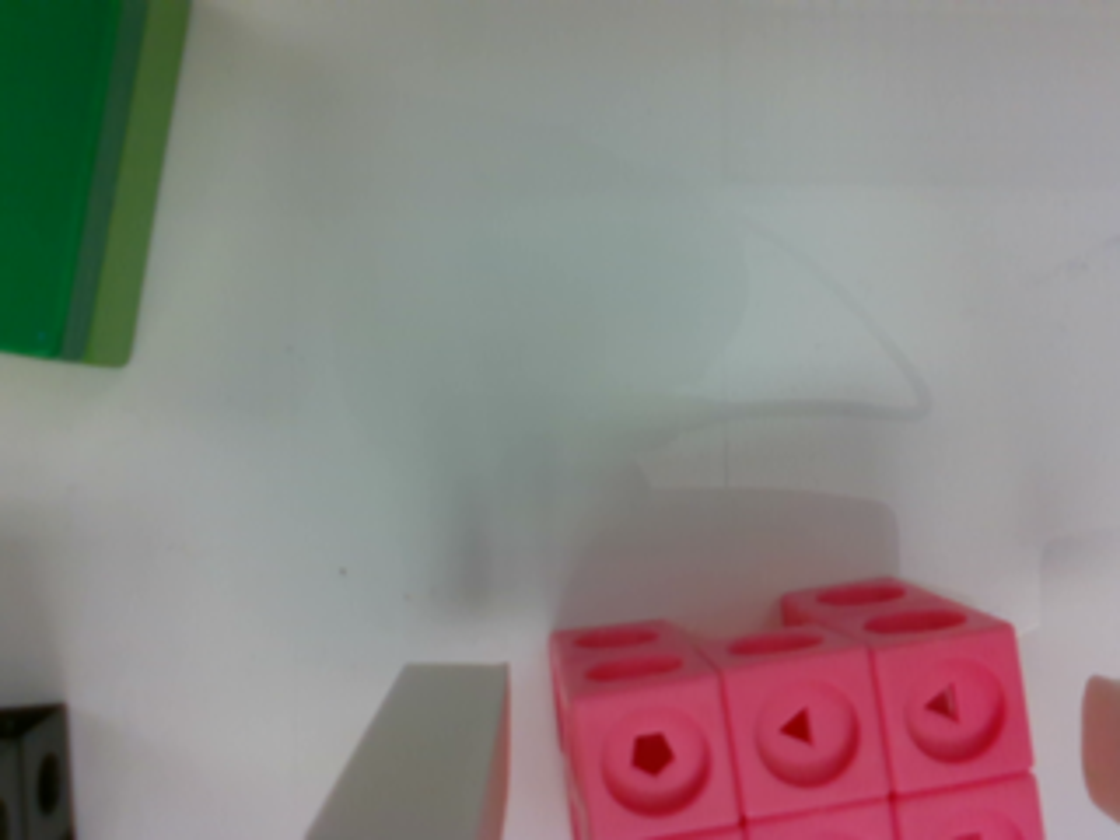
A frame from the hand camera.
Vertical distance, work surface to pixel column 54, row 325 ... 0.028 m
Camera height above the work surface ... 0.168 m
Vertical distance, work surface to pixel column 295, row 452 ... 0.000 m
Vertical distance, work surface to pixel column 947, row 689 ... 0.033 m
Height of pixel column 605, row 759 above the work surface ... 0.035 m
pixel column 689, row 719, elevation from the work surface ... 0.035 m
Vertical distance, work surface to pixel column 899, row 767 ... 0.036 m
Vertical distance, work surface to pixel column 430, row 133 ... 0.000 m
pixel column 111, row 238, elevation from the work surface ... 0.017 m
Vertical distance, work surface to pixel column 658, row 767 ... 0.033 m
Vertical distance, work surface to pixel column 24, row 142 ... 0.028 m
